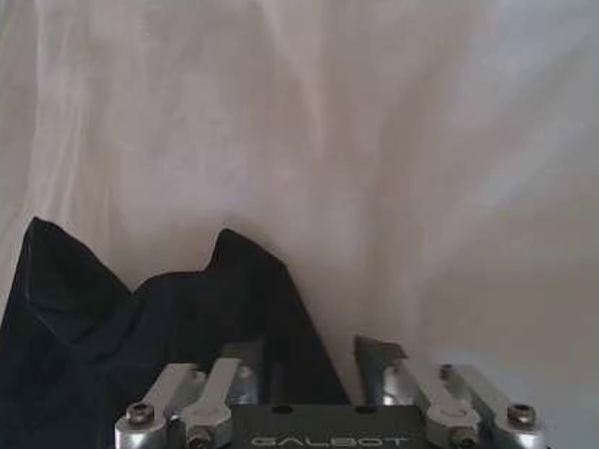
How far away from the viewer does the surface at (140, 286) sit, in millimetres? 286 mm.
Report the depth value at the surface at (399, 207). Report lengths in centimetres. 21.7 cm.
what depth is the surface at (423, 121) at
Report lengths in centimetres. 21.9 cm.
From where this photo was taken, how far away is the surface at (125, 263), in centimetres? 33.2 cm.
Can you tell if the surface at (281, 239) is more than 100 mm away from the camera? Yes.
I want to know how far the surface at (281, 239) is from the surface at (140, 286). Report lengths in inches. 3.3 in.
